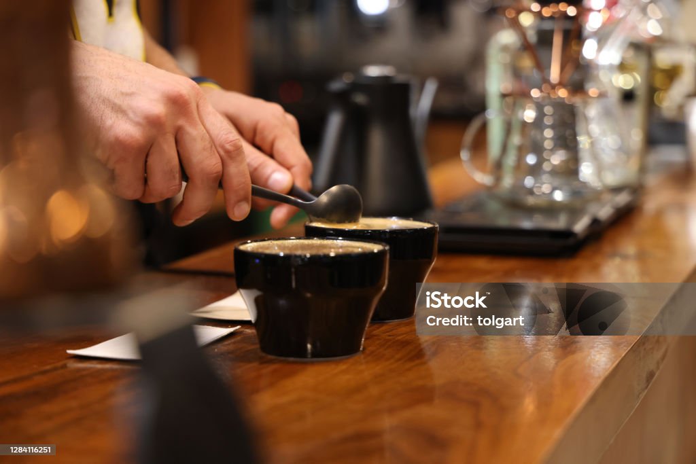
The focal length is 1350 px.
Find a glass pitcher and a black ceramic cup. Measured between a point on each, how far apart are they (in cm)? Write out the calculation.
Glass pitcher: pixel (544, 150), depth ≈ 132.1 cm
Black ceramic cup: pixel (311, 293), depth ≈ 78.4 cm
Gap in the image plane ≈ 24.2 cm
Depth gap = 132.1 - 78.4 = 53.7 cm
Straight-line distance = √(gap in the image plane² + depth gap²) = √(24.2² + 53.7²) = 58.9 cm
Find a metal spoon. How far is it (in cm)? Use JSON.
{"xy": [313, 205], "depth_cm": 93.7}
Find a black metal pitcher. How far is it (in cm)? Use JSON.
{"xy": [378, 140], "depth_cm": 134.8}
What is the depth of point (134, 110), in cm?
88.3
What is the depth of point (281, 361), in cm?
80.6
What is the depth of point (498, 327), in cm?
88.6
